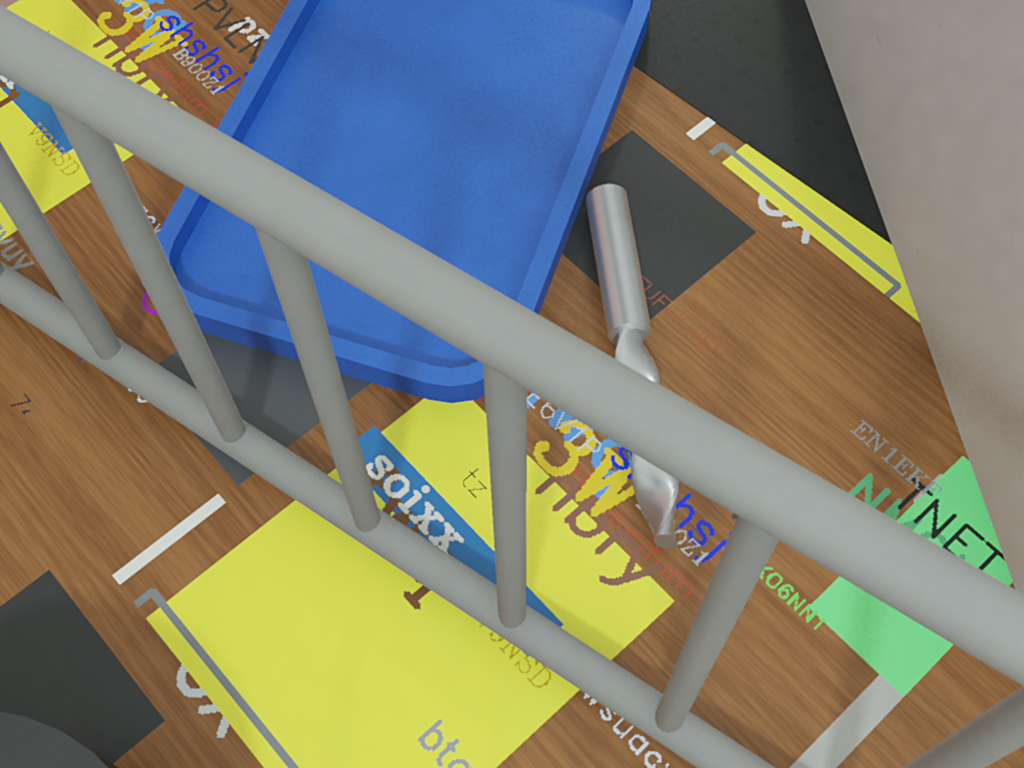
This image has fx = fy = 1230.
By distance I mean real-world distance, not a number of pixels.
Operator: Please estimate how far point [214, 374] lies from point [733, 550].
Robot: ~15.9 centimetres.
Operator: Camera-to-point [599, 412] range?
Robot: ~17.5 centimetres.
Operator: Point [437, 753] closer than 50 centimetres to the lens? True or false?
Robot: True.
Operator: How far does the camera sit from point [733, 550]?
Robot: ~18.8 centimetres.
